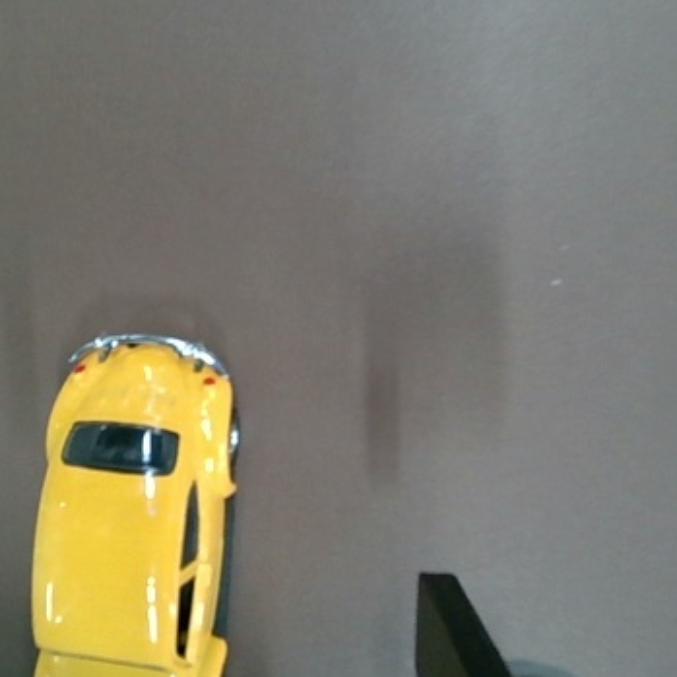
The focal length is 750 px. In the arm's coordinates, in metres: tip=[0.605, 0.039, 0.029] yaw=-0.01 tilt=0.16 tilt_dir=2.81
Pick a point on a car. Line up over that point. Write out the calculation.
Car: at (132, 577)
Going straight down, the gripper lands at: (211, 572)
Gap right in the picture: about -0.015 m
Gap up in the picture: about 0.004 m
Picture right, in the arm's axes = (cos(yaw), sin(yaw)) = (cos(-0.01), sin(-0.01)) = (1.000, -0.010)
Picture up, in the arm's axes = (-sin(yaw), cos(yaw)) = (0.010, 1.000)
Move = gap right * picture right + gap up * picture up = -0.015 * (1.000, -0.010) + 0.004 * (0.010, 1.000) = (-0.015, 0.004) m
Target = tip + move = (0.605, 0.039) + (-0.015, 0.004) = (0.590, 0.043) m
Distance to move = sqrt((-0.015)^2 + 0.004^2) = 0.016 m
Lined up to begin with (within 0.02 m)? 0.016 < 0.02, so yes
